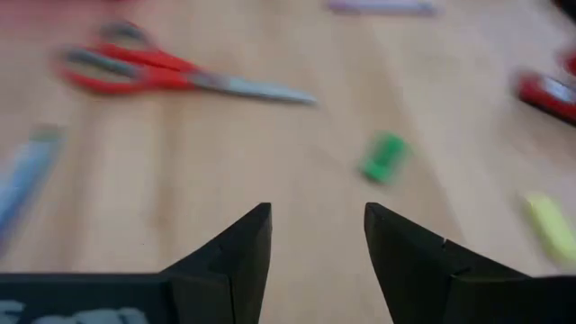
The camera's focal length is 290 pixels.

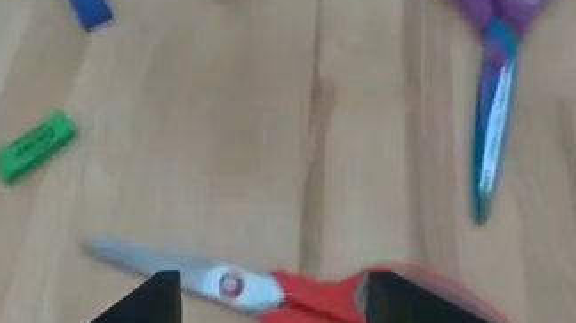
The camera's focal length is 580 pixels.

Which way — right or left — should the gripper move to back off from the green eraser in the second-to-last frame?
left
